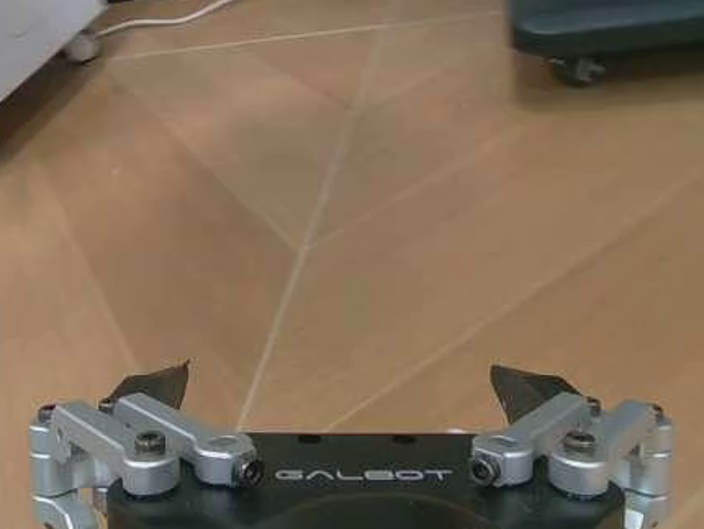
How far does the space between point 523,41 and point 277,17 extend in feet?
1.45

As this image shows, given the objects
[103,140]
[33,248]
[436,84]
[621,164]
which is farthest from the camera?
[103,140]

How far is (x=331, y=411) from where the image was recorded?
14.43 inches

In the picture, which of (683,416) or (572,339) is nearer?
(683,416)

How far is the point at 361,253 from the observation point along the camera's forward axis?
1.508ft

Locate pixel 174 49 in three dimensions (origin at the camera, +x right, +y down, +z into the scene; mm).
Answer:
(-238, -287, 827)

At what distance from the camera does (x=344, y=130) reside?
59.1 cm

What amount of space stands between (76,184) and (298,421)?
0.38 meters

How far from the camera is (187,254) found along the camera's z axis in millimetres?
495

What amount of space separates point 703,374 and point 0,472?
39.8 cm

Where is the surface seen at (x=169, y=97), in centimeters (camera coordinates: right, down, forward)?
(-21.2, -19.4, 71.9)

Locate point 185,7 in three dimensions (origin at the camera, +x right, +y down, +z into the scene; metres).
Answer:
(-0.254, -0.394, 0.943)

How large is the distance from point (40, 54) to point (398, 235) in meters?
0.52

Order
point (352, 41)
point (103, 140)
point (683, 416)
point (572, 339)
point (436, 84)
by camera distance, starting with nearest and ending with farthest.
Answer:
1. point (683, 416)
2. point (572, 339)
3. point (436, 84)
4. point (103, 140)
5. point (352, 41)

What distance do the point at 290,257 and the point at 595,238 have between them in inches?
8.23

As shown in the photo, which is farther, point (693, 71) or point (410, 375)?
point (693, 71)

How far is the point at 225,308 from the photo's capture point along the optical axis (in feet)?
1.45

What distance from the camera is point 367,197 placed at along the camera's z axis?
1.662 ft

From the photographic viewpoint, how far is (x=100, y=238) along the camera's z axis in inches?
21.05

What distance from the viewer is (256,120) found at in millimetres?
638

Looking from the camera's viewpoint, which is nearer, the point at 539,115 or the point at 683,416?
the point at 683,416

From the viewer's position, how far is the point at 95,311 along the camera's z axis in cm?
46.5

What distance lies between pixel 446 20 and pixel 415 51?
0.07 m
